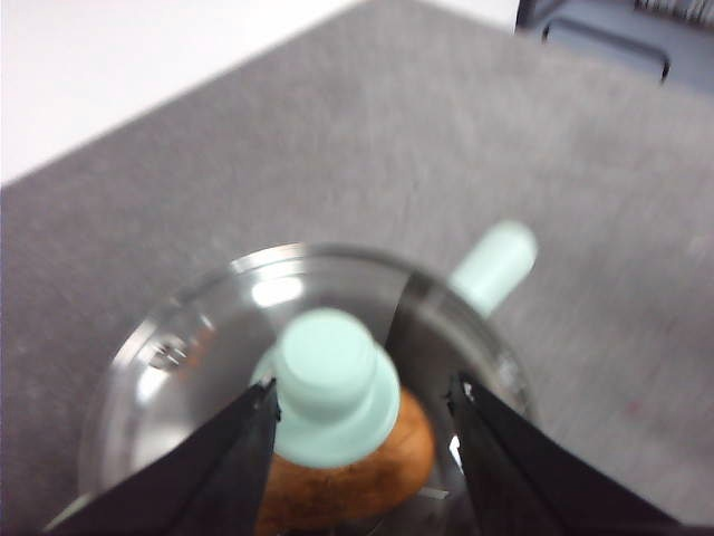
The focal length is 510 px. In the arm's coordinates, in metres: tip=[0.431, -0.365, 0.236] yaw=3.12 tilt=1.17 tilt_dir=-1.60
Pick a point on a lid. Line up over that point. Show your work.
Lid: at (190, 360)
Spot straight below the gripper: (369, 522)
Offset right in the image ~ -0.072 m
Offset up in the image ~ 0.054 m
Image right, in the arm's axes = (cos(yaw), sin(yaw)) = (cos(3.12), sin(3.12)) = (-1.000, 0.022)
Image up, in the arm's axes = (-sin(yaw), cos(yaw)) = (-0.022, -1.000)
Move = offset right * image right + offset up * image up = -0.072 * (-1.000, 0.022) + 0.054 * (-0.022, -1.000) = (0.071, -0.056) m
Target = tip + move = (0.431, -0.365) + (0.071, -0.056) = (0.502, -0.421) m
Distance to move = sqrt(0.071**2 + (-0.056)**2) = 0.090 m
Lined up already (within 0.02 m)? 0.090 >= 0.02, so no
